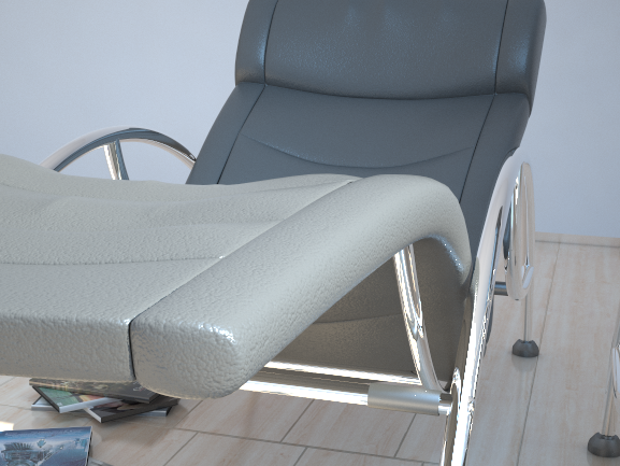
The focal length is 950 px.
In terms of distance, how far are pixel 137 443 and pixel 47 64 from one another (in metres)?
2.99

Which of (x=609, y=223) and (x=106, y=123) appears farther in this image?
(x=106, y=123)

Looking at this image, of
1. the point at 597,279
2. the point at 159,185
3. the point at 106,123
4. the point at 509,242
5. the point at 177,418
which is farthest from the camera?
the point at 106,123

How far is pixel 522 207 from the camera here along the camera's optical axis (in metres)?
2.11

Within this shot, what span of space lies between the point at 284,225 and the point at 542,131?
3409 millimetres

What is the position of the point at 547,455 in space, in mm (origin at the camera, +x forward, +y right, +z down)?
(1980, 502, 470)

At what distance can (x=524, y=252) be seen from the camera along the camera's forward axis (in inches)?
90.6

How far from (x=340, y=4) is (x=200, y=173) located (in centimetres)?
61

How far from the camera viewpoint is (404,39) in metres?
2.29

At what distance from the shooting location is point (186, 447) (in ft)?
6.57

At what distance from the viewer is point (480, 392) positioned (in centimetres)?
233

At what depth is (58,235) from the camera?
0.80 m

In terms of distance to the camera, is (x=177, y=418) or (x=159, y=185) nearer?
(x=159, y=185)

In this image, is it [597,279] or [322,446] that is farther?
[597,279]

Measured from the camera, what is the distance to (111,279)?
665 millimetres

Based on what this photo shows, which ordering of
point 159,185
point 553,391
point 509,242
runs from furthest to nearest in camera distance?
1. point 553,391
2. point 509,242
3. point 159,185

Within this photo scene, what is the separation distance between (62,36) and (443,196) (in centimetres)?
384

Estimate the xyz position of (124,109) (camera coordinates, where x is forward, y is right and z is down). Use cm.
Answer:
(452, -87, -58)

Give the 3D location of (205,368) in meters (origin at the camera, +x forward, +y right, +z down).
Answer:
(0.57, -0.06, 0.08)

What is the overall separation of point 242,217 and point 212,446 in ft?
4.15

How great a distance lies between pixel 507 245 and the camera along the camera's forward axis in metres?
1.74

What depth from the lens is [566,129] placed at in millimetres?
3964

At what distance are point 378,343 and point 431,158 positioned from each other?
0.68 m
